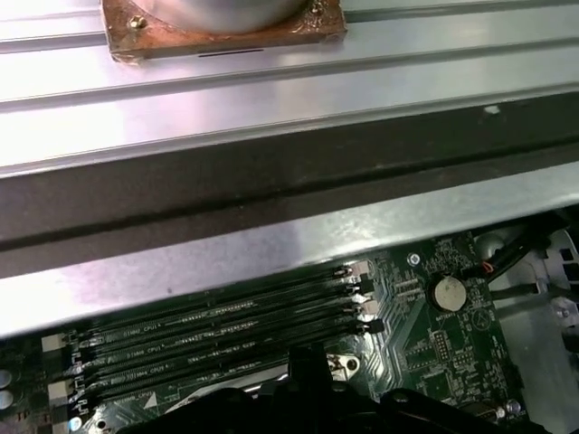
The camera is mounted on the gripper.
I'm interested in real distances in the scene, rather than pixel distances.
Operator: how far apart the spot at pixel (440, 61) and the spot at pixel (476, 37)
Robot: Straight-line distance, the spot at pixel (440, 61) to the spot at pixel (476, 37): 4.2 cm.
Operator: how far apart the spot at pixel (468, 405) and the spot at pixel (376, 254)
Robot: Straight-line distance, the spot at pixel (468, 405) to the spot at pixel (376, 254): 9.8 cm.
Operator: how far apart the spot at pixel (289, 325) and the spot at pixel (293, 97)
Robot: Straight-line distance, the spot at pixel (289, 325) to the spot at pixel (293, 97): 14.9 cm.
